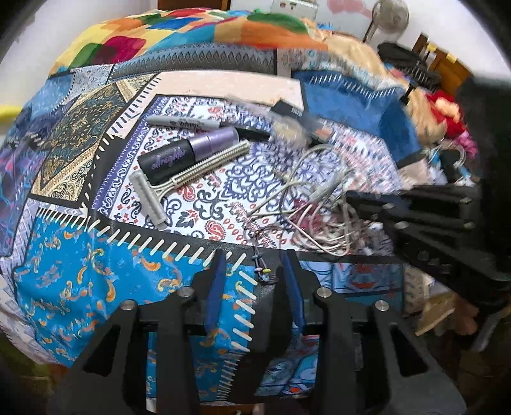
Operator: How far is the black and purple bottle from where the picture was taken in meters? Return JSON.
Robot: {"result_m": 0.131}
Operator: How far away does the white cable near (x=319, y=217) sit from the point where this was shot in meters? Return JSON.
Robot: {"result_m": 0.157}
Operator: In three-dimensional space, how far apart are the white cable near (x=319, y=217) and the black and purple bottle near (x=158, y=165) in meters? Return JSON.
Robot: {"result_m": 0.134}
